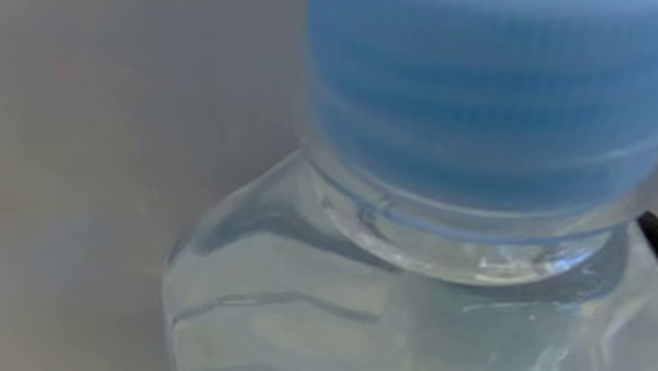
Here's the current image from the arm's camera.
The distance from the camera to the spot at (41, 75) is 11.6 centimetres.
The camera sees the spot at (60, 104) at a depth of 11.9 centimetres.
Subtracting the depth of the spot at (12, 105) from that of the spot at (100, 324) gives 3.2 centimetres.
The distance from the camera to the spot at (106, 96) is 11.8 centimetres.
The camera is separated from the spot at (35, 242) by 13.8 centimetres.
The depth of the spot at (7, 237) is 13.7 centimetres.
